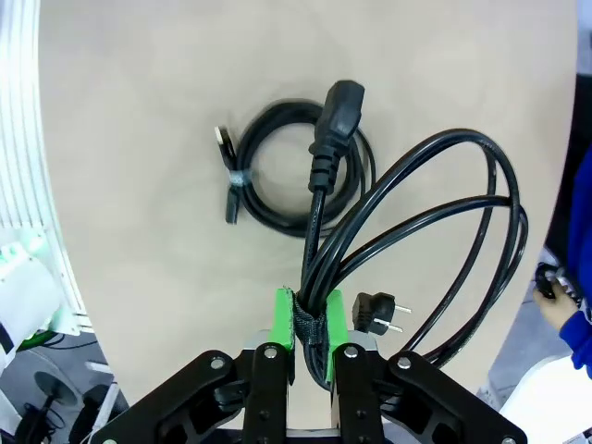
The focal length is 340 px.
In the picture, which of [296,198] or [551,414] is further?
[551,414]

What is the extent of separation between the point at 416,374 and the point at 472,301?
35.4 centimetres

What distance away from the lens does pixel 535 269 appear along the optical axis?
1.222 ft

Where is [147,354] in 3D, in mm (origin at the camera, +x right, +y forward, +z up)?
(-205, 406, -172)

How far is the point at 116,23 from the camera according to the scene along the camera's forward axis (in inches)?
9.35

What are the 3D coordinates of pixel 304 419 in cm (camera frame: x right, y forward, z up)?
(1.2, 47.6, -30.3)

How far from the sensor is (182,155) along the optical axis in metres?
0.297

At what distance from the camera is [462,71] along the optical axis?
0.884 ft

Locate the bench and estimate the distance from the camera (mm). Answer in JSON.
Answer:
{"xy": [140, 111], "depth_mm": 276}

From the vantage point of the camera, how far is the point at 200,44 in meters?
0.255

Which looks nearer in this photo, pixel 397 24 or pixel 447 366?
pixel 397 24

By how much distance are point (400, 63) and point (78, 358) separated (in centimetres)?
216.7

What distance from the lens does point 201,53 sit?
25.8 centimetres

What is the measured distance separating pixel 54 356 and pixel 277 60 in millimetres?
2255

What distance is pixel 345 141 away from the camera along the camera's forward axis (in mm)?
154

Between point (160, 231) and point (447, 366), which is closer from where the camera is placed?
point (160, 231)

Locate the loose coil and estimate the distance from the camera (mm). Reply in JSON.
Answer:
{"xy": [266, 210], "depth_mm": 307}

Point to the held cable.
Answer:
(427,218)

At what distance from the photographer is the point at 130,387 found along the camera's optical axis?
0.438m

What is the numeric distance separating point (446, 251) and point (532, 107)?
0.627ft
